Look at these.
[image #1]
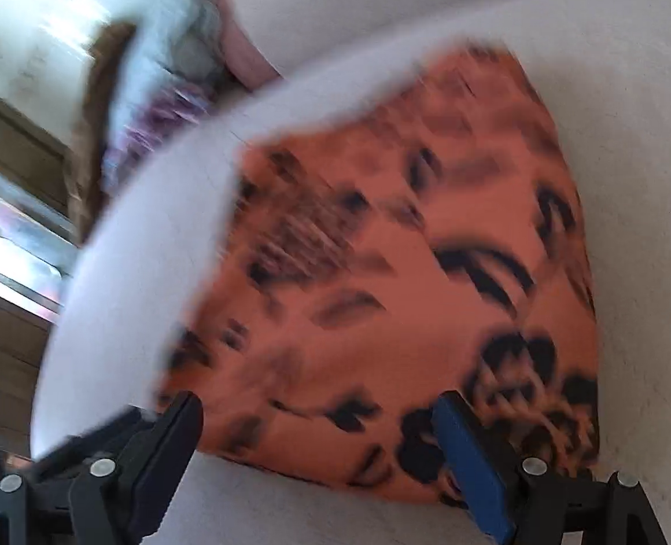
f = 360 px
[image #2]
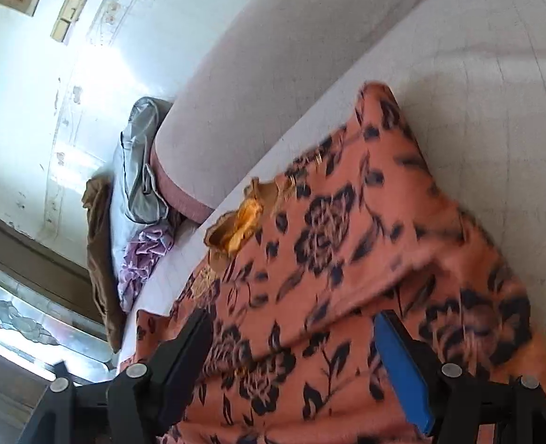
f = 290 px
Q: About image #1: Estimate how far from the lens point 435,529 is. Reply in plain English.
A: Roughly 5.2 in.
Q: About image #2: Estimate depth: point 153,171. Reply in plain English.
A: That's 26.2 in.
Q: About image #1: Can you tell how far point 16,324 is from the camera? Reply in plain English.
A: It's roughly 30.8 in from the lens.
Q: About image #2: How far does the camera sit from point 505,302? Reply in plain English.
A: The camera is 3.7 in from point 505,302.
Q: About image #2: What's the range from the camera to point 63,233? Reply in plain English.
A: I'd estimate 47.1 in.
